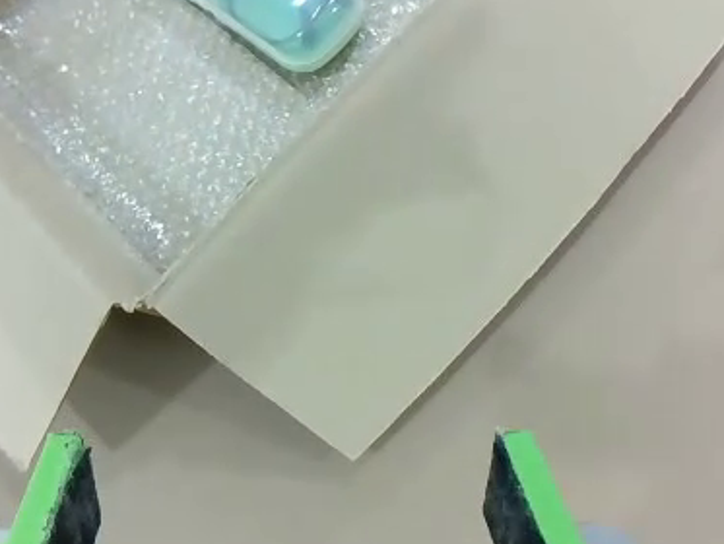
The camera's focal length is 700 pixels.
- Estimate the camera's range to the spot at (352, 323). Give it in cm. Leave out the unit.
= 30.1
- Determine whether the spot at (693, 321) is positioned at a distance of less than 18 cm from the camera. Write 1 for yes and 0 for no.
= 0
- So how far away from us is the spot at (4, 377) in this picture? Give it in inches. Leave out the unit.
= 11.7
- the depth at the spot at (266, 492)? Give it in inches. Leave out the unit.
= 13.7
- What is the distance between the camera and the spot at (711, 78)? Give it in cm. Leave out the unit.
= 35.7
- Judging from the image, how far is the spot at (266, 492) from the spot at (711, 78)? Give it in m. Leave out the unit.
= 0.334
